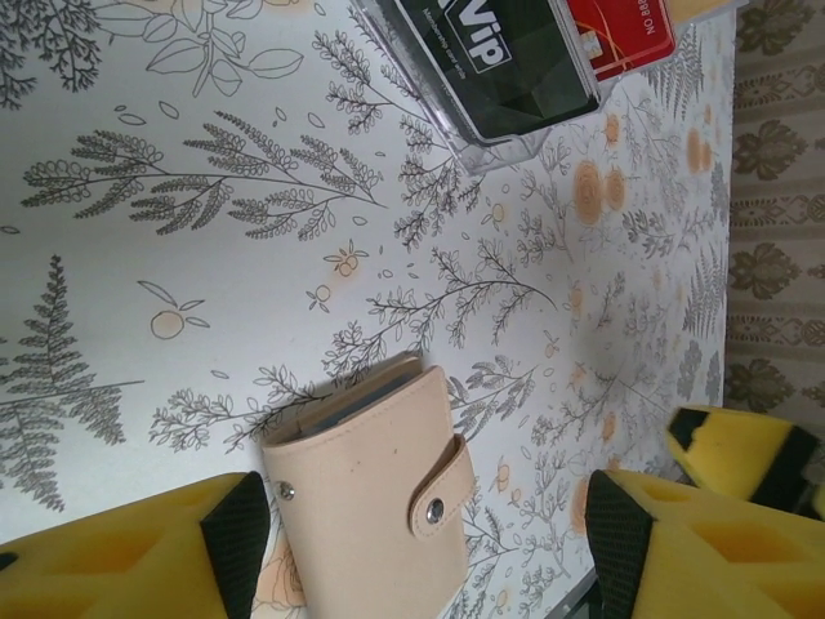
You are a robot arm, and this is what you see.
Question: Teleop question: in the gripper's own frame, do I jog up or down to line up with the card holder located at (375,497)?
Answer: Down.

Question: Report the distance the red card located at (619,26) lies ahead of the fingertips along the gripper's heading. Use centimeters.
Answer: Approximately 14.3cm.

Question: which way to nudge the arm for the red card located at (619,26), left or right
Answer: Right.

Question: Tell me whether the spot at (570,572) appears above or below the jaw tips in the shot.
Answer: Below.

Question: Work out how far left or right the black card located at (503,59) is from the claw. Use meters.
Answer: Right: 0.030m.

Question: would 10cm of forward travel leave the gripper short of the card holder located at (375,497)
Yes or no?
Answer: No.

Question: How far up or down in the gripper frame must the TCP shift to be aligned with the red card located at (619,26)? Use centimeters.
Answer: Up: 8.6cm.

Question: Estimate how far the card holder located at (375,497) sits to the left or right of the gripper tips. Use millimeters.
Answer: Left: 17mm.

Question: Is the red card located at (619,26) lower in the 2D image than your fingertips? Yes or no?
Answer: No.

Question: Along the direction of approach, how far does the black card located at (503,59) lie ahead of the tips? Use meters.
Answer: Approximately 0.137m.

